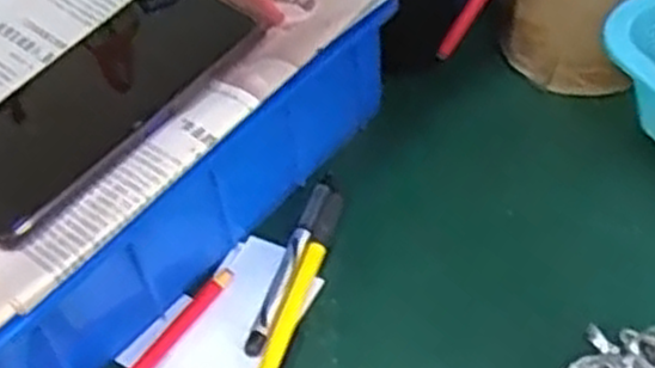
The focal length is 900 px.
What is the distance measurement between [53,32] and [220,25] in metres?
0.089

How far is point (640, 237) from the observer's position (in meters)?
0.460

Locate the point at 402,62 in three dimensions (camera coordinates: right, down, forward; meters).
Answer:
(0.045, -0.074, 0.553)

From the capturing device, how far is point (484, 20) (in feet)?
1.860

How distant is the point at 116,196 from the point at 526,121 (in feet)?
0.851

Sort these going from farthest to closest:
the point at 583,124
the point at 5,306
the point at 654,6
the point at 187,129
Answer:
the point at 583,124 → the point at 654,6 → the point at 187,129 → the point at 5,306

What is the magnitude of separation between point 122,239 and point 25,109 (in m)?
0.104

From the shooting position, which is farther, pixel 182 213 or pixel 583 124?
pixel 583 124

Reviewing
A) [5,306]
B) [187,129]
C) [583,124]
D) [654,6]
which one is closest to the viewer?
[5,306]

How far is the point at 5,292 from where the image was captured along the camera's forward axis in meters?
0.367

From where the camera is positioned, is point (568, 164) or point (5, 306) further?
point (568, 164)

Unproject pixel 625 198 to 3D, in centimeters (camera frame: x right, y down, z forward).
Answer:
(15.6, 0.8, 48.1)

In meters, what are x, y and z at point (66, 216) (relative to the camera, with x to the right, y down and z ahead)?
(-0.114, 0.014, 0.385)

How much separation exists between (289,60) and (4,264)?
0.158 metres

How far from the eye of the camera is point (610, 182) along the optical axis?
0.492m

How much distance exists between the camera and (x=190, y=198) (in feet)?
1.405

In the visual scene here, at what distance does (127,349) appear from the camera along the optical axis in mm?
453

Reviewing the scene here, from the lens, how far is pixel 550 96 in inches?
21.60

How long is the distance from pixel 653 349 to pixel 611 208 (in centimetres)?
9.6

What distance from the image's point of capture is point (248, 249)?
0.486m

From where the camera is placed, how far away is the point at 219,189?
1.458 feet
